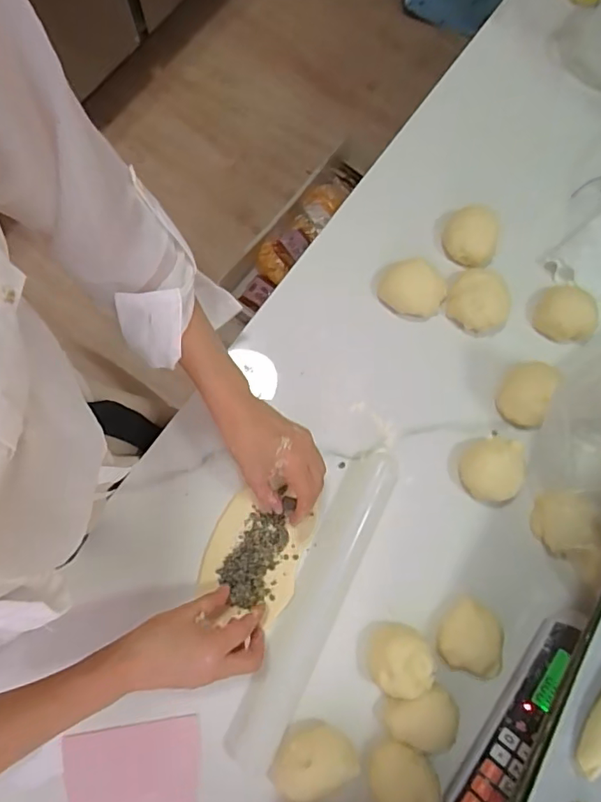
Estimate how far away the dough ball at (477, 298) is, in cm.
57.9
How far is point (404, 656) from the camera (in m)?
0.463
